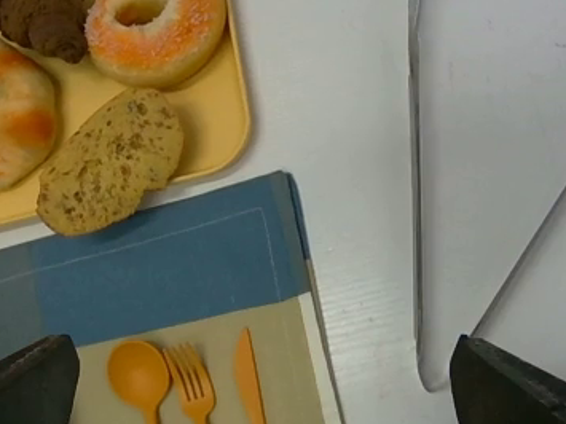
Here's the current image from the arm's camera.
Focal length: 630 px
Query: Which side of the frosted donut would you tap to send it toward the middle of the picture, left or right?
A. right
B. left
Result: B.
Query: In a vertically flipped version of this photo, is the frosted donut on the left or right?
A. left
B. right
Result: A.
